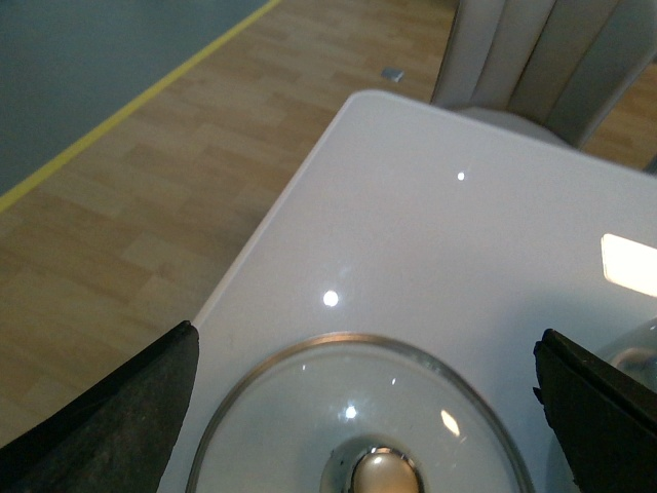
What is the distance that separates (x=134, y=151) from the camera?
164.9 cm

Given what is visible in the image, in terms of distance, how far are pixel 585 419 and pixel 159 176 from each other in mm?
1682

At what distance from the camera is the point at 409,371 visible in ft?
1.12

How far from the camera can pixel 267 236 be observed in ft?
1.40

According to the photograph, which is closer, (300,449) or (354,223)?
(300,449)

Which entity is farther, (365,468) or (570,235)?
(570,235)

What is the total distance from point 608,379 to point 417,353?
279 millimetres

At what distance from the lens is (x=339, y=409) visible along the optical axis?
0.32 m

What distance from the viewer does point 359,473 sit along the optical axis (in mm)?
227

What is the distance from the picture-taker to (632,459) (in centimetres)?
7.1

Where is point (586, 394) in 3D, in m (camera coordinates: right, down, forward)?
(0.052, 0.028, 0.081)

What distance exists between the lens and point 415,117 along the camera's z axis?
1.977 ft

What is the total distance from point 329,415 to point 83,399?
267mm

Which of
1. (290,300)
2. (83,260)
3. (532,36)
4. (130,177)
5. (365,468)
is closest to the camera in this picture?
(365,468)

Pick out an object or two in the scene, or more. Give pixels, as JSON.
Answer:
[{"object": "glass lid", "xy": [309, 410]}]

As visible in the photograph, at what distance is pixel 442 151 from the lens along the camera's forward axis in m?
0.56

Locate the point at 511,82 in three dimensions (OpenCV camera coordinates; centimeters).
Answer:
(53.2, -49.1, 117.7)

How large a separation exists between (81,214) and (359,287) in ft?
4.47
